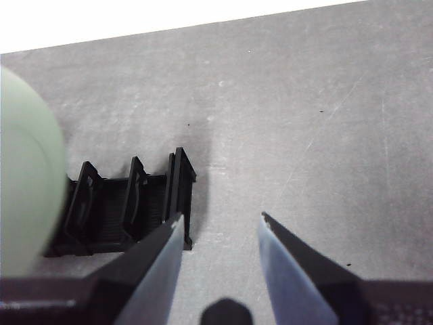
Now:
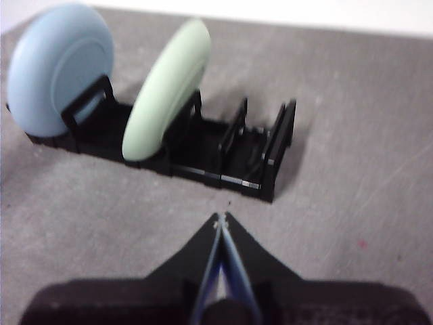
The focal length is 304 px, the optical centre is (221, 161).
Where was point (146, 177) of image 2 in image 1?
[68, 262]
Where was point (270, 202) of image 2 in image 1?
[190, 250]
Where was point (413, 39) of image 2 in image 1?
[284, 18]
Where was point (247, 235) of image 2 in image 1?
on the gripper
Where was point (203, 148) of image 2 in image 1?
[114, 213]
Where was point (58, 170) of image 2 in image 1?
out of view
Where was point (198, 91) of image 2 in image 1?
[86, 163]
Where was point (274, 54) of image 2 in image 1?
[159, 74]
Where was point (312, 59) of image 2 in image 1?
[196, 71]
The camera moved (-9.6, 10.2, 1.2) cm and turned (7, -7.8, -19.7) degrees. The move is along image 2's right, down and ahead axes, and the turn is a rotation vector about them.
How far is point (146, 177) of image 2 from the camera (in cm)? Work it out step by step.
In image 1: (68, 262)
Lens distortion: small
With the camera's turn undone = (68, 262) rotated by (-7, 7.8, 19.7) degrees = (82, 246)
Disparity in y = 246 - 177 = 69 px
Pixels from centre = 246 - 161 = 85 px
Depth = (focal length * move down - pixels from centre * move ahead) / disparity = (304 * 10.2 - 85 * 1.2) / 69 = (3100.8 - 102) / 69 = 2998.8 / 69 = 43.5 cm
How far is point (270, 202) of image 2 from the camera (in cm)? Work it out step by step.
In image 1: (190, 250)
Lens distortion: small
With the camera's turn undone = (190, 250) rotated by (-7, 7.8, 19.7) degrees = (195, 281)
Disparity in y = 281 - 202 = 79 px
Pixels from centre = 281 - 161 = 120 px
Depth = (focal length * move down - pixels from centre * move ahead) / disparity = (304 * 10.2 - 120 * 1.2) / 79 = (3100.8 - 144) / 79 = 2956.8 / 79 = 37.4 cm
